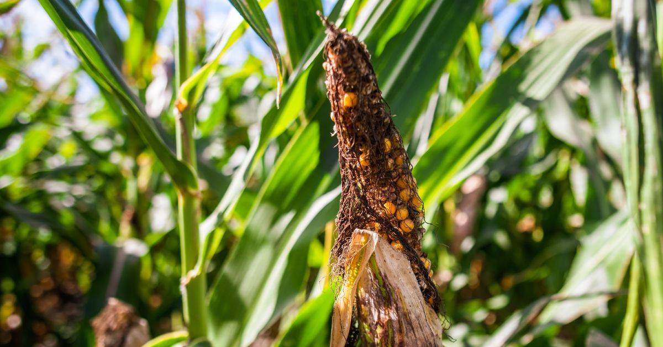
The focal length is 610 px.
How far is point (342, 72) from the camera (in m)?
0.310
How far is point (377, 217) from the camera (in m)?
0.337
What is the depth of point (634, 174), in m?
0.393
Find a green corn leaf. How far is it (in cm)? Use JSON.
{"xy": [504, 106], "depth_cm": 48.4}
